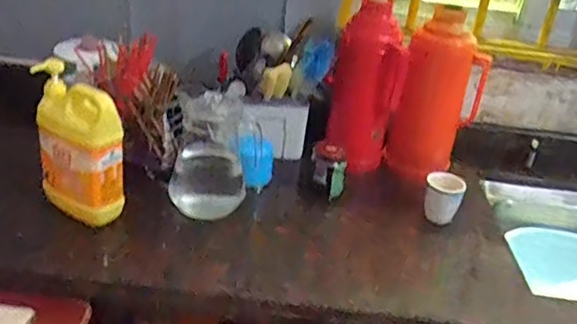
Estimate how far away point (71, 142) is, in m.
0.891
